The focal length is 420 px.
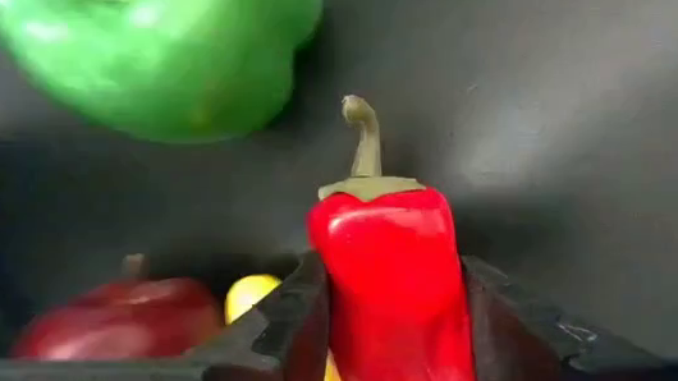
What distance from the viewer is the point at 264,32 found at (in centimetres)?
10.8

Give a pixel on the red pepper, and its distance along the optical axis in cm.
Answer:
(395, 306), 9.0 cm

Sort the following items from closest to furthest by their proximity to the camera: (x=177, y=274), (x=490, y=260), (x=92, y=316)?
(x=92, y=316), (x=490, y=260), (x=177, y=274)

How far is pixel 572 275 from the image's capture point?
0.483 feet

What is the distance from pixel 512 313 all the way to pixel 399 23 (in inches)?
4.56

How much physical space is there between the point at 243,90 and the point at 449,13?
0.271ft

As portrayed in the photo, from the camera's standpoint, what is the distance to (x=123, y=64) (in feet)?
0.313

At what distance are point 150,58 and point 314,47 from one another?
0.246 ft

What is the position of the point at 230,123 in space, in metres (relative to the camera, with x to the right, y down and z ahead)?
(-0.031, -0.019, 0.120)

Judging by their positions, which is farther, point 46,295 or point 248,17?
point 46,295

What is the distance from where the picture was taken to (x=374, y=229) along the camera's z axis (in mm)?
90

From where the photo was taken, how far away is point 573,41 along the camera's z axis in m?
0.141

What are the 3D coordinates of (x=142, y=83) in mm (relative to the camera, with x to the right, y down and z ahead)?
(-45, -25, 98)

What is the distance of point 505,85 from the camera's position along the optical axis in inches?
5.75

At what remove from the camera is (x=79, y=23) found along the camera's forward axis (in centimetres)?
9.3

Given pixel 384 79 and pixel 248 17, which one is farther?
pixel 384 79

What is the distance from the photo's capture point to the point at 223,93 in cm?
10.9

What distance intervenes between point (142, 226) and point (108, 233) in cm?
1.7
